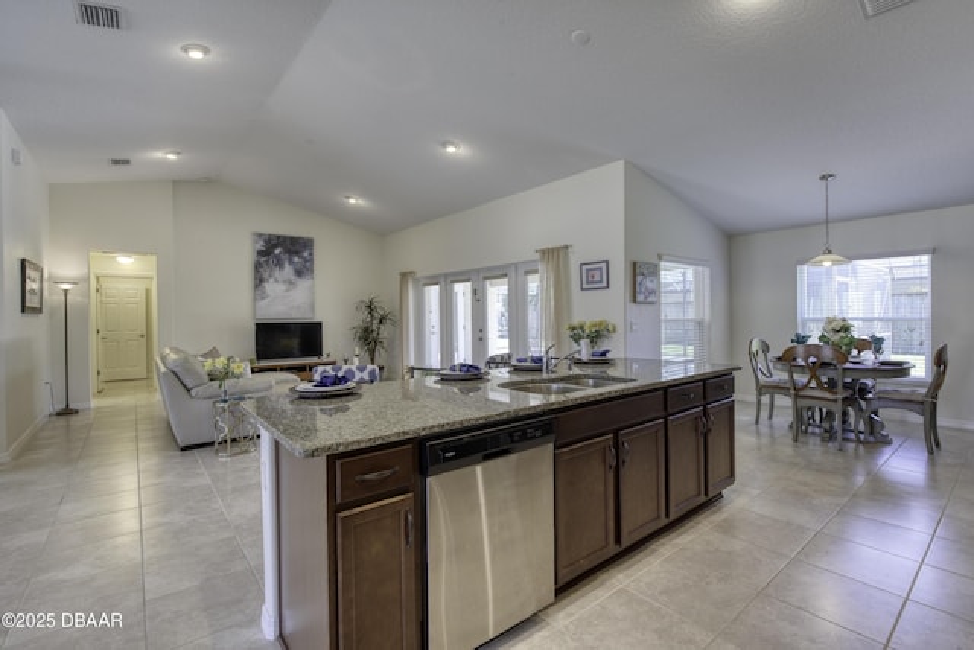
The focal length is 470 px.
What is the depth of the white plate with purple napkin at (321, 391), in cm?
208.2
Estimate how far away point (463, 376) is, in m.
2.639
